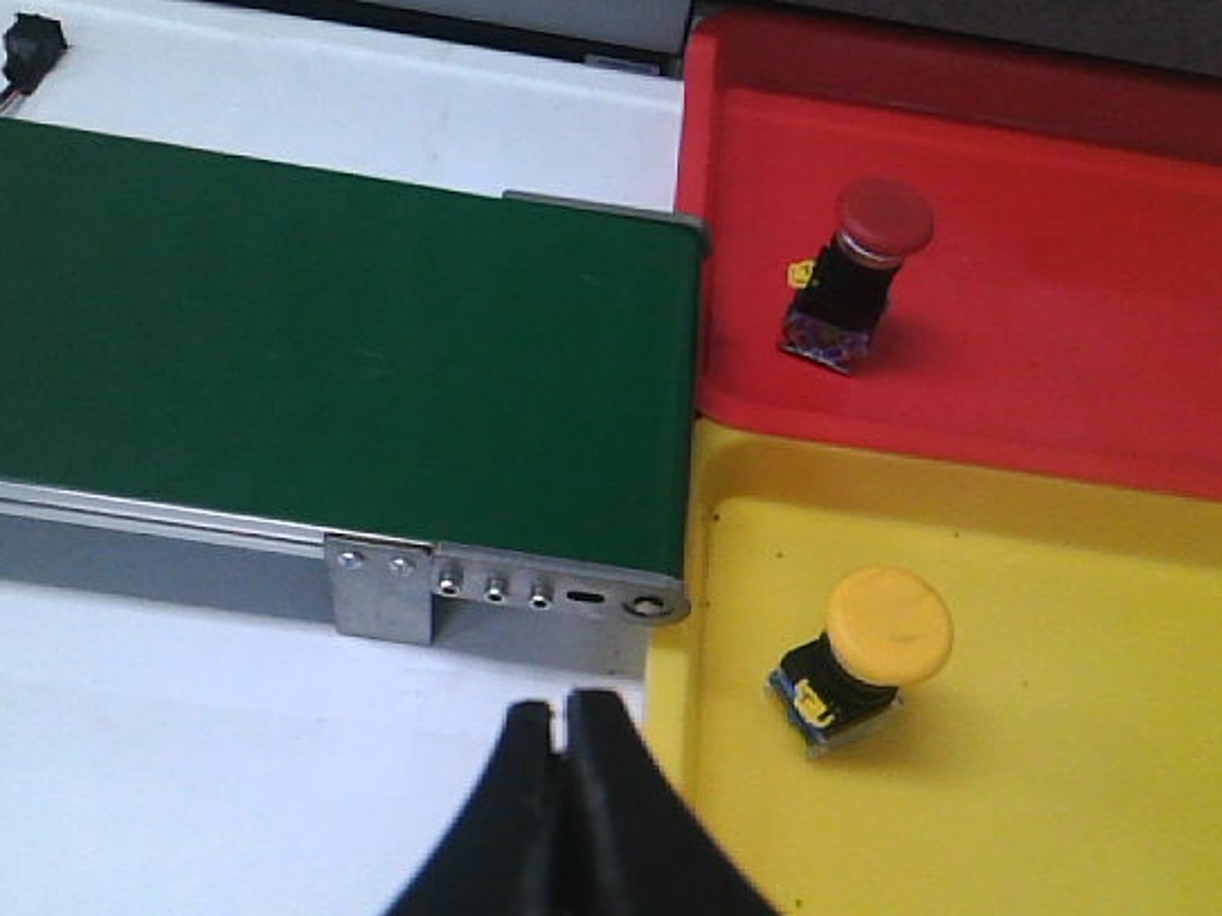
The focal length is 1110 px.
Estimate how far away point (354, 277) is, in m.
0.387
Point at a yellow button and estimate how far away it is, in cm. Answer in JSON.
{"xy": [890, 629], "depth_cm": 32.8}
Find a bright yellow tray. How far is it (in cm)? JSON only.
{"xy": [1040, 860], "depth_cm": 36.9}
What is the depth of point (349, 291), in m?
0.384
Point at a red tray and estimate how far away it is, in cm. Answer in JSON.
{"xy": [1085, 325], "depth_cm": 49.8}
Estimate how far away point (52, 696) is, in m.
0.371
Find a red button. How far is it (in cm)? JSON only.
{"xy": [885, 214], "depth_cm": 41.4}
